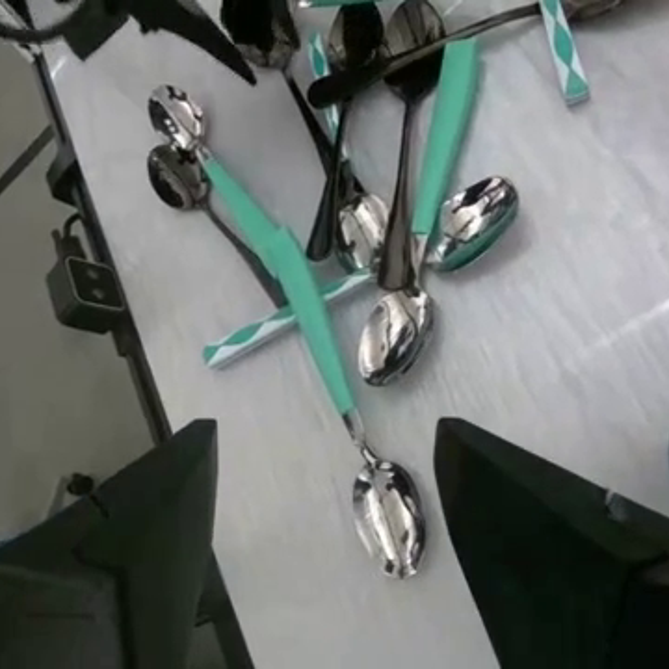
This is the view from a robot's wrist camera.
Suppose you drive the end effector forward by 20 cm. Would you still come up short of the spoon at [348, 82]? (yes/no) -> yes
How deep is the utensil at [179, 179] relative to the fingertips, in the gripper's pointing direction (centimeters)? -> 33.6
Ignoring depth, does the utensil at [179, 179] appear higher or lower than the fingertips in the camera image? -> higher
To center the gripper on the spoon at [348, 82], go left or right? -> right
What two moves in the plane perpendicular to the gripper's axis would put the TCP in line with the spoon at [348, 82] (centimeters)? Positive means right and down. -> 3.9, -7.3
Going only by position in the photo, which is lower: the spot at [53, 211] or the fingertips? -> the fingertips
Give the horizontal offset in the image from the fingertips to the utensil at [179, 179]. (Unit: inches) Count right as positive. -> -2.8
